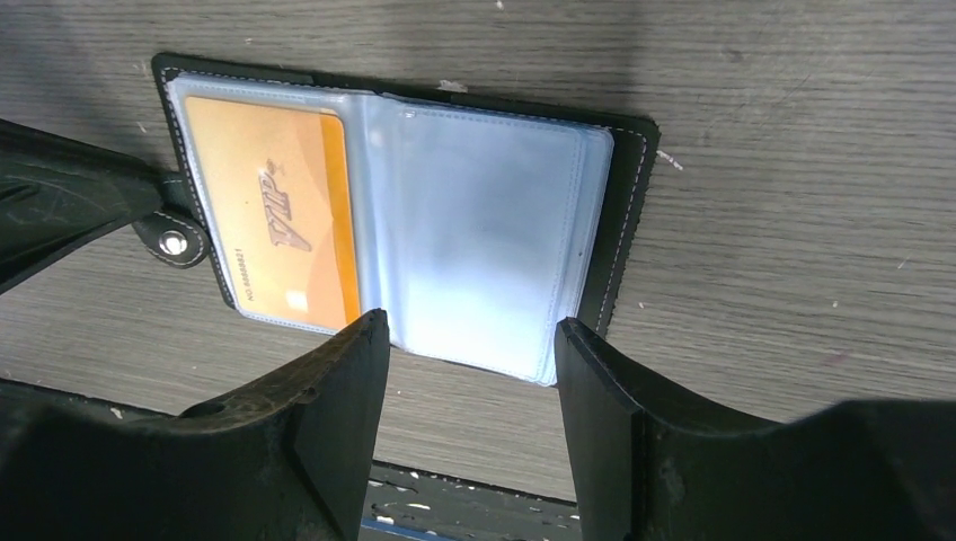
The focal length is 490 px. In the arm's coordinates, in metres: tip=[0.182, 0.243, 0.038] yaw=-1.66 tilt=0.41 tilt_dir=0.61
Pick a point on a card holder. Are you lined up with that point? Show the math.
Card holder: pixel (459, 242)
Going straight down, the gripper lands at: (487, 291)
Offset right in the image ≈ -0.010 m
Offset up in the image ≈ 0.017 m
Image right, in the arm's axes = (cos(yaw), sin(yaw)) = (cos(-1.66), sin(-1.66)) = (-0.089, -0.996)
Image up, in the arm's axes = (-sin(yaw), cos(yaw)) = (0.996, -0.089)
Move = offset right · image right + offset up · image up = -0.010 · (-0.089, -0.996) + 0.017 · (0.996, -0.089) = (0.018, 0.008) m
Target = tip + move = (0.182, 0.243) + (0.018, 0.008) = (0.200, 0.251) m
Length of the move = √(0.018² + 0.008²) = 0.01970 m
Lined up (within 0.02 m)? 0.01970 < 0.02, so yes
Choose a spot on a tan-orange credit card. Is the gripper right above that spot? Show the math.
Tan-orange credit card: pixel (270, 149)
Going straight down, the gripper lands at: (487, 291)
Offset right in the image ≈ -0.071 m
Offset up in the image ≈ 0.044 m
Image right, in the arm's axes = (cos(yaw), sin(yaw)) = (cos(-1.66), sin(-1.66)) = (-0.089, -0.996)
Image up, in the arm's axes = (-sin(yaw), cos(yaw)) = (0.996, -0.089)
Move = offset right · image right + offset up · image up = -0.071 · (-0.089, -0.996) + 0.044 · (0.996, -0.089) = (0.050, 0.067) m
Target = tip + move = (0.182, 0.243) + (0.050, 0.067) = (0.232, 0.310) m
Length of the move = √(0.050² + 0.067²) = 0.084 m
Lined up (within 0.02 m)? 0.084 ≥ 0.02, so no
